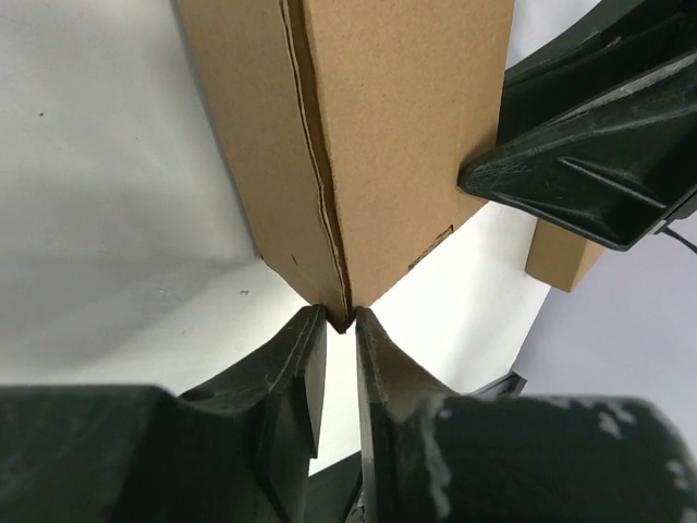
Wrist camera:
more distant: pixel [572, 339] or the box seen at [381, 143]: pixel [572, 339]
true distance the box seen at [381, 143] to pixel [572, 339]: 23.3 inches
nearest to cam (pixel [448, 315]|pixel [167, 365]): pixel [167, 365]
